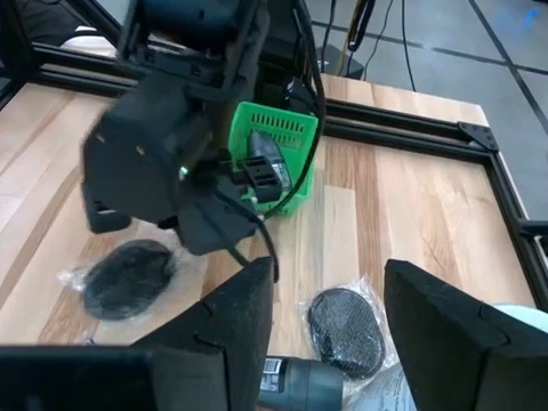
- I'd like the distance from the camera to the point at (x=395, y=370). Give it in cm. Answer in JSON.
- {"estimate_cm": 22.4}
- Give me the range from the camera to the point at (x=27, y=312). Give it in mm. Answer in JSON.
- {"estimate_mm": 359}
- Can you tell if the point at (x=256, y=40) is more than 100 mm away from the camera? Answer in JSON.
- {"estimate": true}
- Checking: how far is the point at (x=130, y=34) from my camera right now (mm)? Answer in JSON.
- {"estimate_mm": 233}
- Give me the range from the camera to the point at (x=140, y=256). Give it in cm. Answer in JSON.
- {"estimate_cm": 40.5}
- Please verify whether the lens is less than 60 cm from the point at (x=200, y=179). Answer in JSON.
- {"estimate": true}
